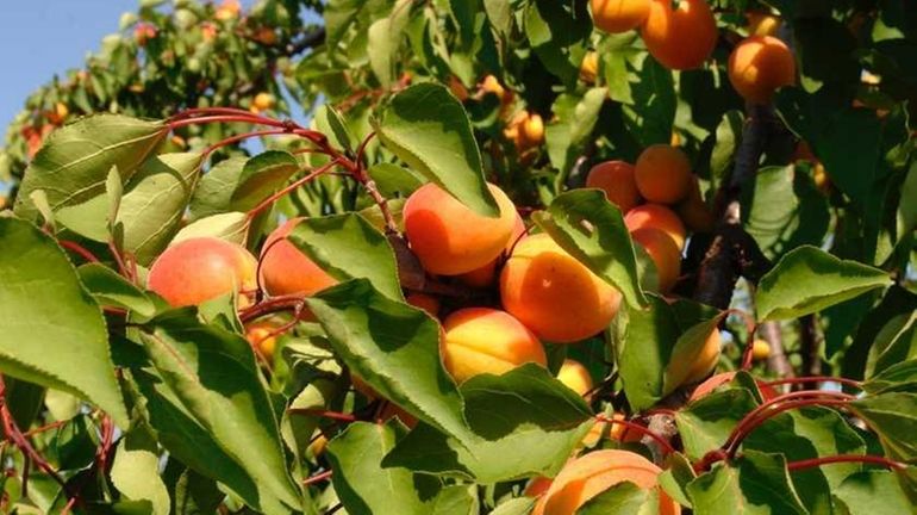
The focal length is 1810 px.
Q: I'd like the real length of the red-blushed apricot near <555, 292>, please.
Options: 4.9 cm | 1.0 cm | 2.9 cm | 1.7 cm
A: 4.9 cm
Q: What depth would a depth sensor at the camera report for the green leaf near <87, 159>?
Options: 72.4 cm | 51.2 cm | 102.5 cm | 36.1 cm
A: 72.4 cm
